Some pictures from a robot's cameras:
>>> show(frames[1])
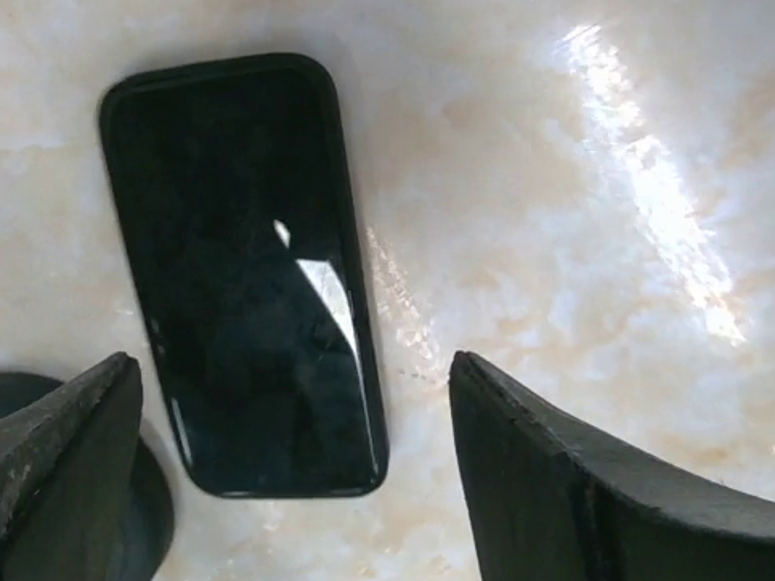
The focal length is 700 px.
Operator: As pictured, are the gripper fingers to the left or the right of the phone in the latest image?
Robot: Right.
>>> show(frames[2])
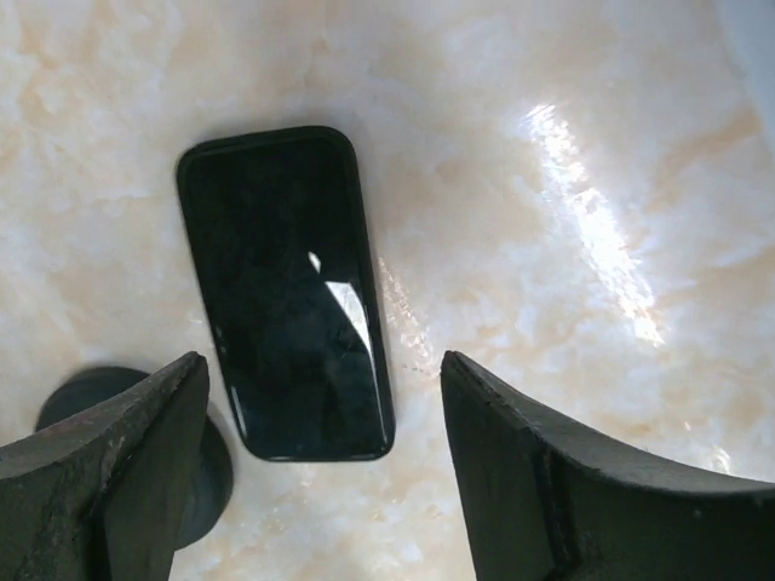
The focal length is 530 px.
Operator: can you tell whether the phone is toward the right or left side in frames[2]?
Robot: Left.
